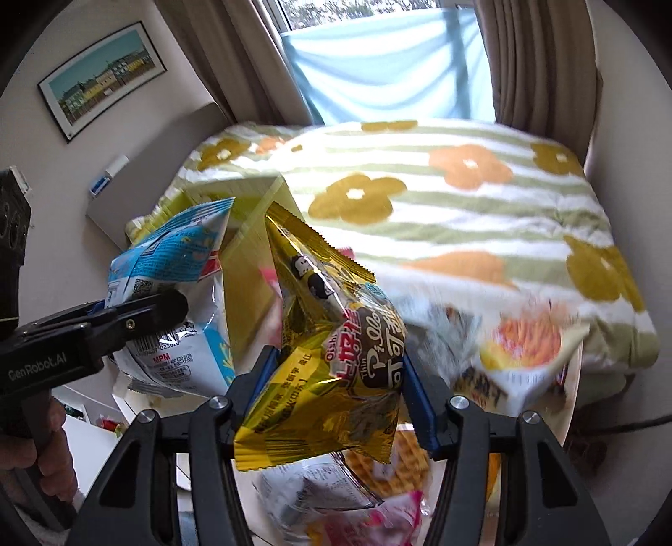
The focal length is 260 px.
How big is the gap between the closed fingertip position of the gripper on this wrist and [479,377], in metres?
0.14

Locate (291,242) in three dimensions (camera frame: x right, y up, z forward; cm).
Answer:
(-1.9, 1.9, 11.0)

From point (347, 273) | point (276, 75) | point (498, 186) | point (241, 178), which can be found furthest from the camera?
point (276, 75)

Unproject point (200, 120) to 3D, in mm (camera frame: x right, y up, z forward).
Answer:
(-822, 1014, 1171)

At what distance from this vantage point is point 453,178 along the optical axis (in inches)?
26.51

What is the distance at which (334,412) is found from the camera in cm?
8.1

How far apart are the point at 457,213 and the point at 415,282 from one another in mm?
405

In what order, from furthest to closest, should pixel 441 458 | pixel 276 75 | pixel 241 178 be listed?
pixel 276 75 → pixel 241 178 → pixel 441 458

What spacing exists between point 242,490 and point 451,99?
157.6 cm

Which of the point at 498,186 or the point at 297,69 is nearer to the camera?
the point at 498,186

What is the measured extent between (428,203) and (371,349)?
25.87 inches

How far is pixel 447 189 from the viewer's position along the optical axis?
2.159ft

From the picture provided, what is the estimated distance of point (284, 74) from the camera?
101.5 centimetres

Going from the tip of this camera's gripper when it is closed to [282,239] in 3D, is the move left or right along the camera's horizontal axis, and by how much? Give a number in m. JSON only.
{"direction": "left", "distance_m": 0.024}

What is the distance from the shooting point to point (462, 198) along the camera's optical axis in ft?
2.05

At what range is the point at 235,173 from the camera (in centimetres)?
103.4

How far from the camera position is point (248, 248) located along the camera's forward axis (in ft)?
0.93

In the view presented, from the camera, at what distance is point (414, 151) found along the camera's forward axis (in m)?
0.79

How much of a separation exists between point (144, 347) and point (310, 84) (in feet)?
5.14

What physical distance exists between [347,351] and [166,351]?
0.11m

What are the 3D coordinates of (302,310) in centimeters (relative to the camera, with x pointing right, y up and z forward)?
(-1.4, -1.0, 10.7)

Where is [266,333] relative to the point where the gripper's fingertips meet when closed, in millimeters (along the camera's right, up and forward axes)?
(-95, -27, 208)

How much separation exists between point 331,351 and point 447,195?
2.312ft

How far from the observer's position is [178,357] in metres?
0.12

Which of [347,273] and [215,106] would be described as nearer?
[347,273]

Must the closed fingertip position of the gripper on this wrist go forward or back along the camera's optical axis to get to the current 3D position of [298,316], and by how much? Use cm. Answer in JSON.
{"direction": "back", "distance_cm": 1.9}

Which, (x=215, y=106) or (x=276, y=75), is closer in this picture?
(x=276, y=75)
